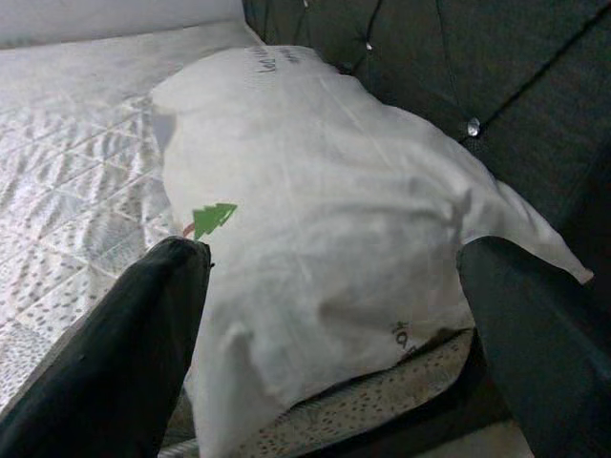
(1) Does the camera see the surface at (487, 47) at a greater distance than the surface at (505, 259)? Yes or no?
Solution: Yes
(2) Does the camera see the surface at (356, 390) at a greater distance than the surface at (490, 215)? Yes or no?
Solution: Yes
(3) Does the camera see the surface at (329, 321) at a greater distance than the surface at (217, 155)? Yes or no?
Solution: No
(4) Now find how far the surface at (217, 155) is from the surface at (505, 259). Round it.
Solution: The estimated distance from the surface at (217, 155) to the surface at (505, 259) is 36 centimeters.
